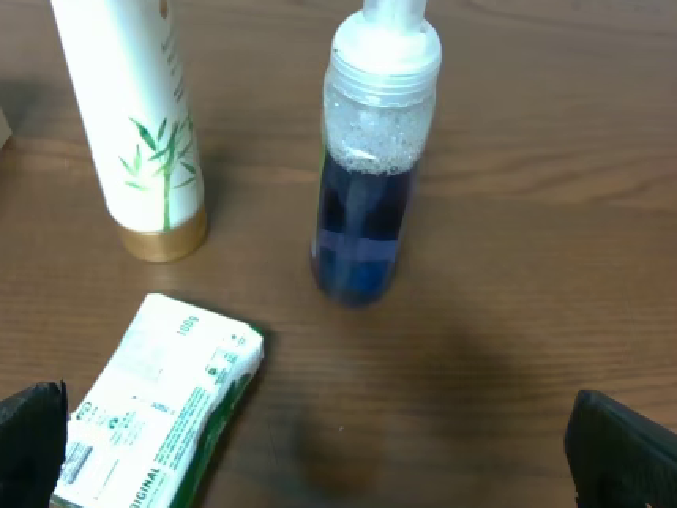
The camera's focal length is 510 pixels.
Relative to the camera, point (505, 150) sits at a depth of 35.6 centimeters.
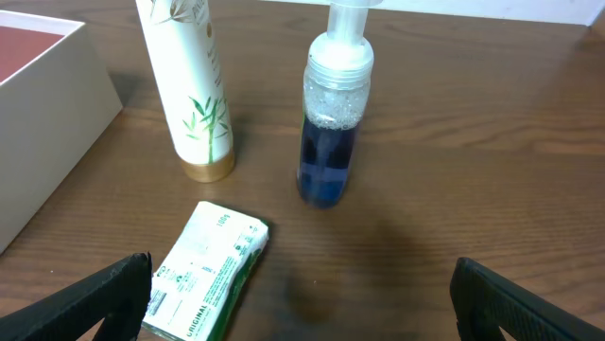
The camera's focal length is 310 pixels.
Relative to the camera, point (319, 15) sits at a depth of 51.7 centimeters.
